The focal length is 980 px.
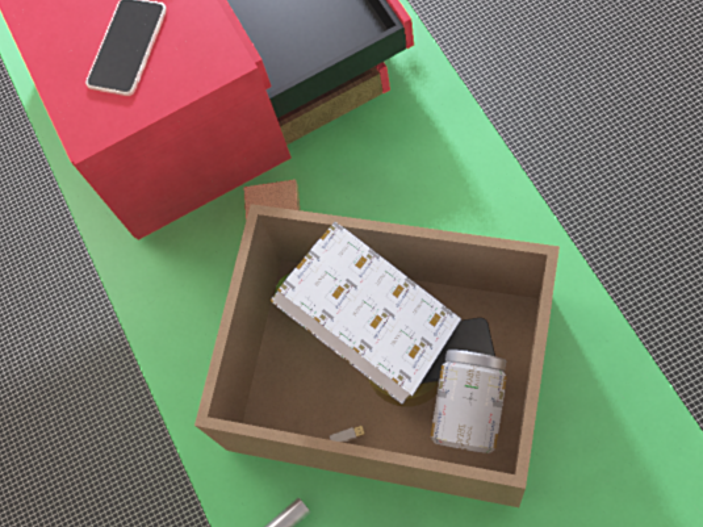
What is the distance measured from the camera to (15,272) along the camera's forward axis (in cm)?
220.5

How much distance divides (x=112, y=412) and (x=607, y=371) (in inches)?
44.70

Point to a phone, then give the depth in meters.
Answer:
(126, 46), 1.290 meters

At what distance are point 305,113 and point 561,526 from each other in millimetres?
678

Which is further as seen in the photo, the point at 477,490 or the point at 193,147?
the point at 193,147

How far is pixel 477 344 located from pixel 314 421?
0.843ft

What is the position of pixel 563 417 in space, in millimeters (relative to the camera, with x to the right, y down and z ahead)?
(281, 204, 1311)

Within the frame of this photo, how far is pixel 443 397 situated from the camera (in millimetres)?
1173

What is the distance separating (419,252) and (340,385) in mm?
220

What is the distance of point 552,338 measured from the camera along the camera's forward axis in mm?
1351

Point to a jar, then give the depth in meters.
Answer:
(469, 401), 1.154 meters

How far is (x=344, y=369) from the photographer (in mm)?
1366

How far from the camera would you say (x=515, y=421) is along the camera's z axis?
1.313m

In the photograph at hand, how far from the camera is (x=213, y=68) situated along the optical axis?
1.270 m

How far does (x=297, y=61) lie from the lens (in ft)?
4.753

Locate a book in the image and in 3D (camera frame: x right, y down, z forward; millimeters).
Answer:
(367, 312), at (19, 59, 1188)

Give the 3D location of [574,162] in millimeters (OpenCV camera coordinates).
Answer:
(482, -219, 2141)

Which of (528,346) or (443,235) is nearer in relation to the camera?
(443,235)

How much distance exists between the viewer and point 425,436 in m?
1.319
